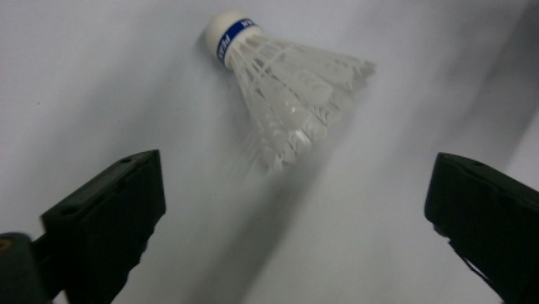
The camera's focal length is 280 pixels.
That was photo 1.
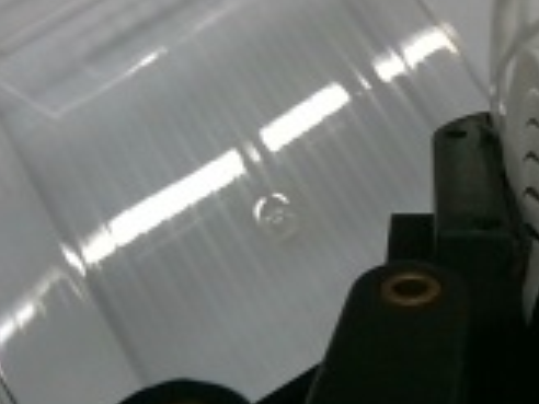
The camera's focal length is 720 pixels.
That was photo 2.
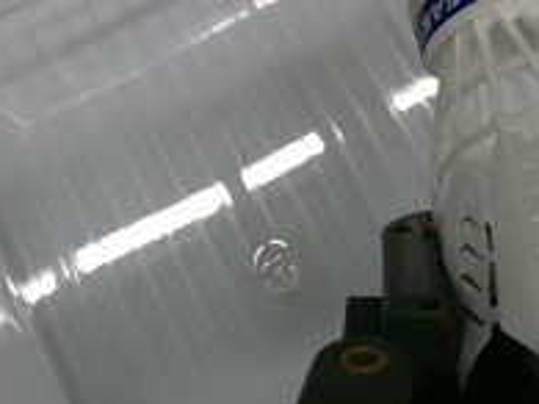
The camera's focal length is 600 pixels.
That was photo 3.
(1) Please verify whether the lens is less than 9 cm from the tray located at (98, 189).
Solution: No.
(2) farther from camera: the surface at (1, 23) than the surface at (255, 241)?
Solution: Yes.
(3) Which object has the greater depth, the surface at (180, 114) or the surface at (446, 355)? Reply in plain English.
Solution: The surface at (180, 114) is the farther one.
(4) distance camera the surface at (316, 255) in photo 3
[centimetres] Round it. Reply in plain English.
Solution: 18 cm from the camera.
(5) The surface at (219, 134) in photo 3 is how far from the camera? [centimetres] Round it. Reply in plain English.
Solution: The depth is 20 cm.
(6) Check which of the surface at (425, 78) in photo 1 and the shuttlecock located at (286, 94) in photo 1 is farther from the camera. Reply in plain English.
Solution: It's the surface at (425, 78) in photo 1.
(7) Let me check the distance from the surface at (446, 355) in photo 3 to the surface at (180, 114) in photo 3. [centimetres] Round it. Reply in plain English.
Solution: About 14 cm, straight-line.
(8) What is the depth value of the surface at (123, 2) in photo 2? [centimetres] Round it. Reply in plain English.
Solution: Depth: 30 cm.
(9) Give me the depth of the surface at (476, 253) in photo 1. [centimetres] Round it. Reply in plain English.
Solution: It's roughly 7 cm from the lens.
